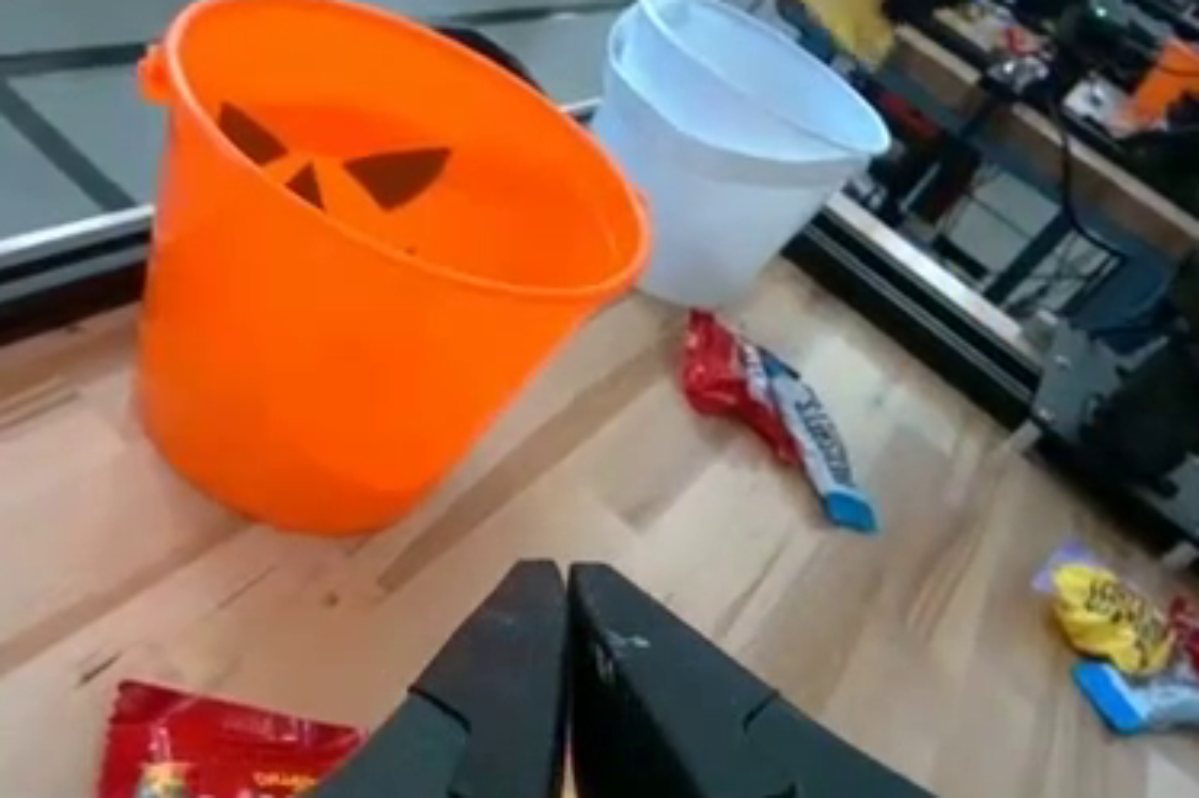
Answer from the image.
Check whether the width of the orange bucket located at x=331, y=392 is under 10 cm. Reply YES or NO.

NO

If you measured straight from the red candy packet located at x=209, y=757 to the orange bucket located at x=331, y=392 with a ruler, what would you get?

About 9.8 cm

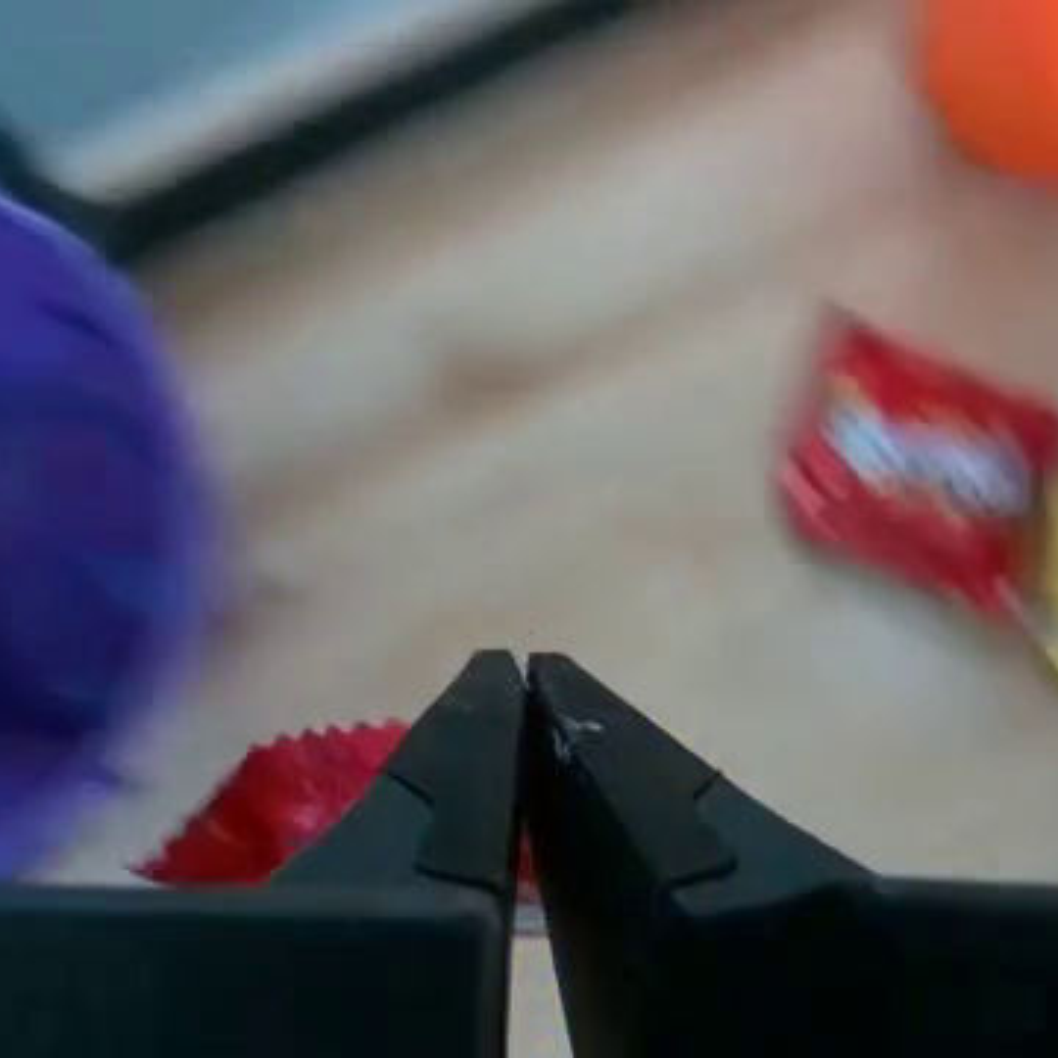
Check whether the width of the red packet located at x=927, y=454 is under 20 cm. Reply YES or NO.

YES

